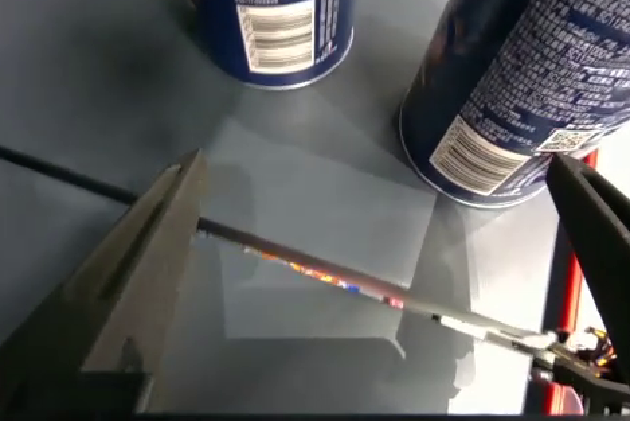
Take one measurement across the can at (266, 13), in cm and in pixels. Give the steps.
True size ≈ 5.7 cm
Edges: (196, 13), (353, 13)
Size in the image = 353 − 196 = 157 px
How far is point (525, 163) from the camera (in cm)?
13.5
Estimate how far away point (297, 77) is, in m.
0.177
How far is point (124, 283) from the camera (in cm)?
7.9
